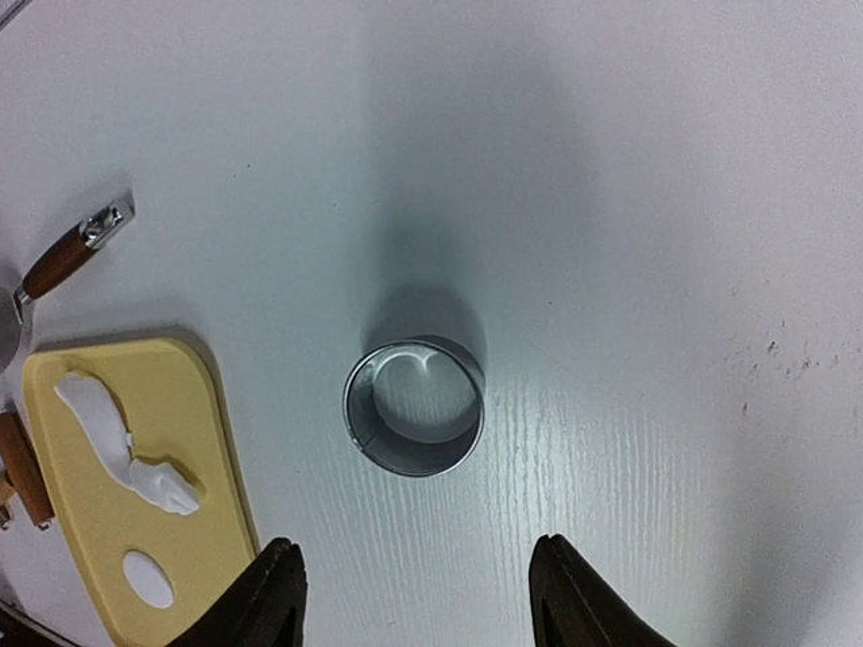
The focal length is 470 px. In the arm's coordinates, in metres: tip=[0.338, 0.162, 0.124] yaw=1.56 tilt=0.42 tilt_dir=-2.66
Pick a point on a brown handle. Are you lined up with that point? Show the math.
Brown handle: pixel (68, 255)
Where the gripper would land: (477, 421)
Offset right in the picture ≈ -0.265 m
Offset up in the picture ≈ 0.084 m
Picture right, in the arm's axes = (cos(yaw), sin(yaw)) = (cos(1.56), sin(1.56)) = (0.011, 1.000)
Picture up, in the arm's axes = (-sin(yaw), cos(yaw)) = (-1.000, 0.011)
Move = offset right * picture right + offset up * picture up = -0.265 * (0.011, 1.000) + 0.084 * (-1.000, 0.011) = (-0.087, -0.264) m
Goal = tip + move = (0.338, 0.162) + (-0.087, -0.264) = (0.251, -0.102) m
Distance to move = sqrt((-0.087)^2 + (-0.264)^2) = 0.278 m
Lined up (within 0.02 m)? 0.278 >= 0.02, so no
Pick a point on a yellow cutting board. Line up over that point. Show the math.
Yellow cutting board: pixel (157, 380)
Where the gripper would land: (477, 421)
Offset right in the picture ≈ -0.197 m
Offset up in the picture ≈ 0.002 m
Picture right, in the arm's axes = (cos(yaw), sin(yaw)) = (cos(1.56), sin(1.56)) = (0.011, 1.000)
Picture up, in the arm's axes = (-sin(yaw), cos(yaw)) = (-1.000, 0.011)
Move = offset right * picture right + offset up * picture up = -0.197 * (0.011, 1.000) + 0.002 * (-1.000, 0.011) = (-0.004, -0.197) m
Goal = tip + move = (0.338, 0.162) + (-0.004, -0.197) = (0.334, -0.035) m
Distance to move = sqrt((-0.004)^2 + (-0.197)^2) = 0.197 m
Lined up before the move (within 0.02 m)? 0.197 >= 0.02, so no
